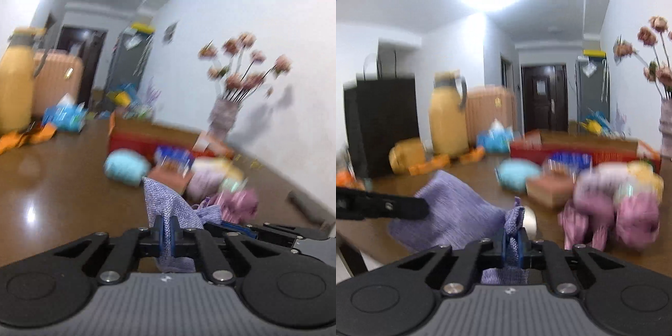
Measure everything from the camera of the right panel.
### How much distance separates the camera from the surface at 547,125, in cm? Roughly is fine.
476 cm.

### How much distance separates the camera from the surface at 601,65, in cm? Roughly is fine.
253 cm.

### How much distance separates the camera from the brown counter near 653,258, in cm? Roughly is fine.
14 cm.

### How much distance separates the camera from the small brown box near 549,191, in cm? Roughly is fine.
26 cm.

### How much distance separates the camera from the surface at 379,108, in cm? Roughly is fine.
48 cm.

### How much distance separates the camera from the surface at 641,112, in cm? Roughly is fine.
134 cm.

